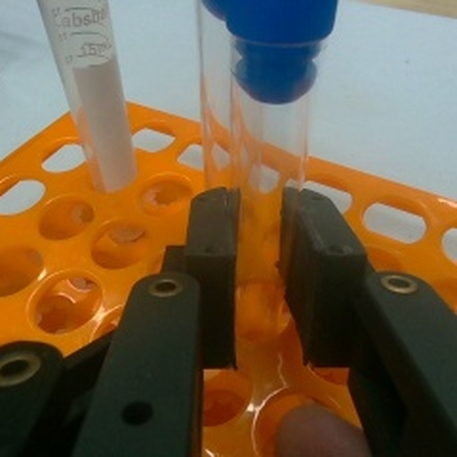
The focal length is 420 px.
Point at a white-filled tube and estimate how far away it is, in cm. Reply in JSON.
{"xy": [73, 46], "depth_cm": 10.2}
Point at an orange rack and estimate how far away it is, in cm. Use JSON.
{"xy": [67, 242], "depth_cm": 12.2}
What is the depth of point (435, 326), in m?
0.063
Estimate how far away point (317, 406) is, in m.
0.080
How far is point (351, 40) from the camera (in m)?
0.292
